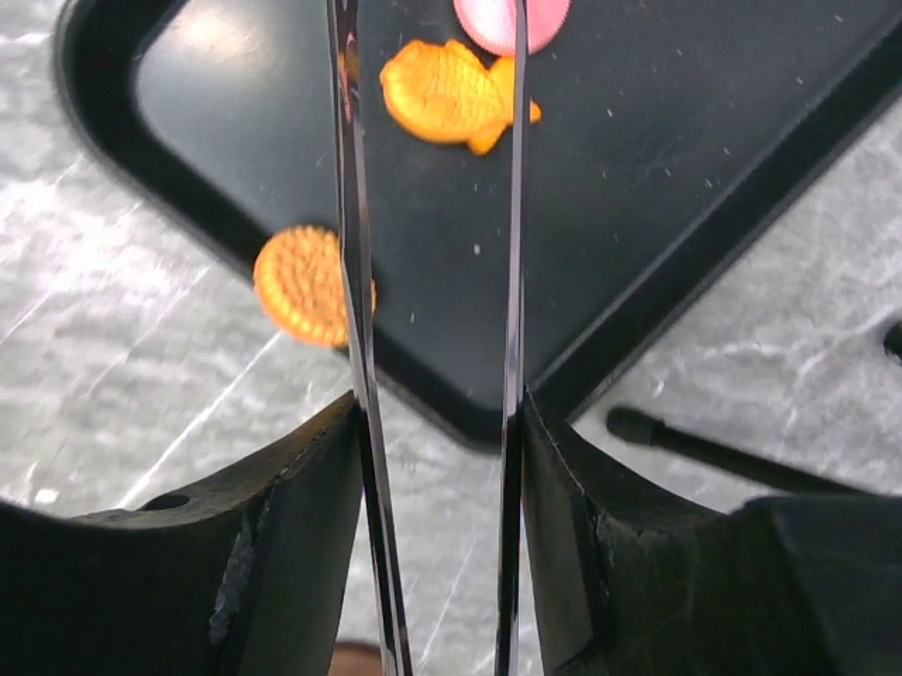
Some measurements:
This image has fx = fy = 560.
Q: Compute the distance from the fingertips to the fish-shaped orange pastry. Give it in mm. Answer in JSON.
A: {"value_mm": 119}
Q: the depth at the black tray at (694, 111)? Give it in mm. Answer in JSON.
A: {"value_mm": 243}
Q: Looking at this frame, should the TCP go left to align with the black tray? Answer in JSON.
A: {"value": false}
